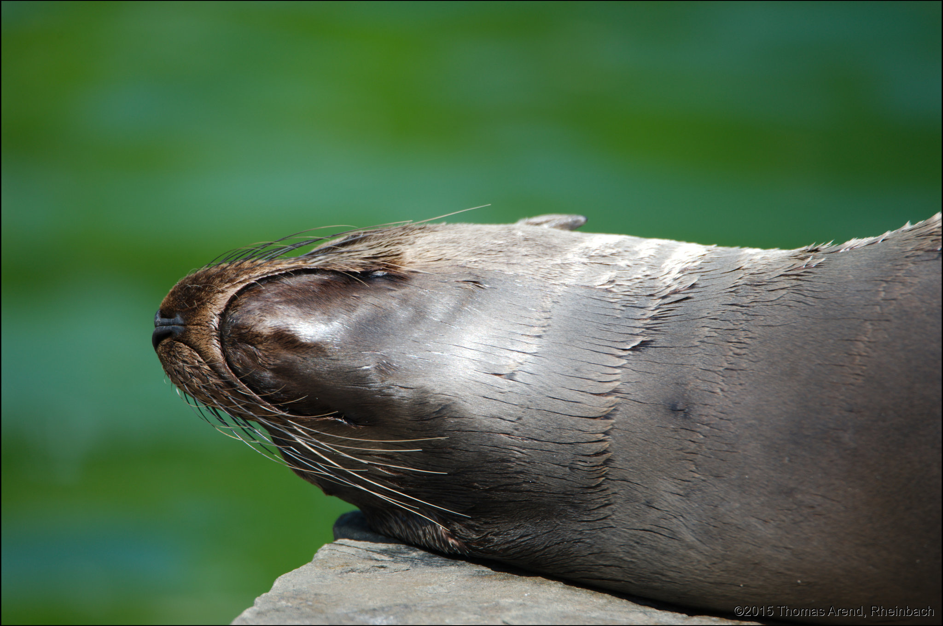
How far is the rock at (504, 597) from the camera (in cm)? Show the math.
Endpoints: (234, 619), (758, 623)
Real size ≈ 29.8 cm
Size in pixels = √((758 - 234)² + (623 - 619)²) = 524 px
Focal length ≈ 8780 px
Depth = focal length · real size / size in pixels = 8780 · 29.8 / 524 = 499.3 cm
